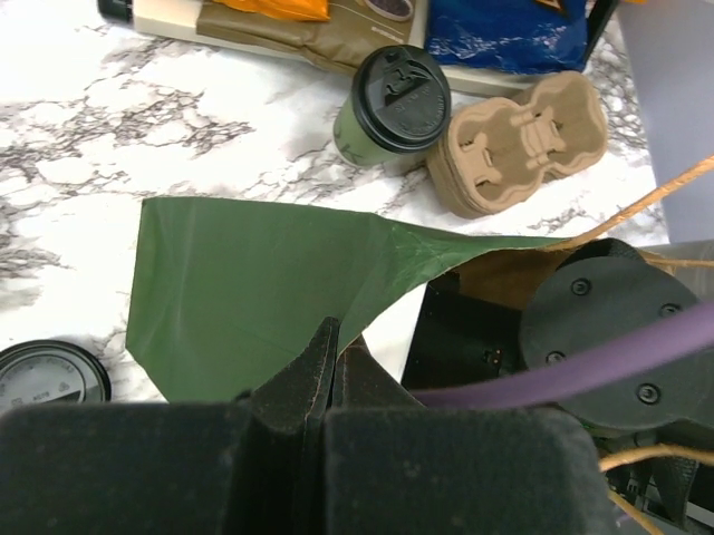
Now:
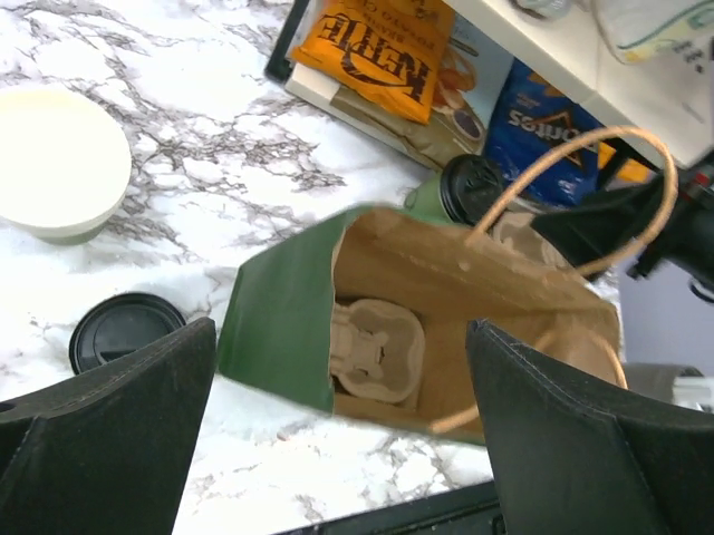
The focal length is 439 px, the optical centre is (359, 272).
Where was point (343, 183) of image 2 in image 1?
[250, 129]
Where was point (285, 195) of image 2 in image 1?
[180, 167]
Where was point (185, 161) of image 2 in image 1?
[40, 166]
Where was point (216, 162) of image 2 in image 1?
[80, 154]
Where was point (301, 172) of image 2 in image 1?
[192, 132]
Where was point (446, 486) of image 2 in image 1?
hidden
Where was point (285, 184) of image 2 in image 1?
[176, 154]
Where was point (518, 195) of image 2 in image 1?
[485, 73]
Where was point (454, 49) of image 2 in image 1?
out of view
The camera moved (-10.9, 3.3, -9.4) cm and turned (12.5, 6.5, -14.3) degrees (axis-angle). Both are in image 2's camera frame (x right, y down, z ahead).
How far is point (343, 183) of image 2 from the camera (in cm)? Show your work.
In image 1: (250, 129)
Lens distortion: small
Corrected for the turn = (250, 129) rotated by (-12.5, -6.5, 14.3) degrees = (230, 198)
Parallax in x = 230 − 343 = -113 px
Pixels from centre = 230 − 359 = -129 px
Depth = (focal length × move right − pixels from centre × move ahead) / parallax = (439 × (-10.9) − (-129) × (-9.4)) / (-113) = (-4785.1 − 1212.6) / (-113) = -5997.7 / (-113) = 53.1 cm
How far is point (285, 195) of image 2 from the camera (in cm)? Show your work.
In image 1: (180, 167)
Lens distortion: small
Corrected for the turn = (180, 167) rotated by (-12.5, -6.5, 14.3) degrees = (148, 214)
Parallax in x = 148 − 285 = -137 px
Pixels from centre = 148 − 359 = -211 px
Depth = (focal length × move right − pixels from centre × move ahead) / parallax = (439 × (-10.9) − (-211) × (-9.4)) / (-137) = (-4785.1 − 1983.4) / (-137) = -6768.5 / (-137) = 49.4 cm
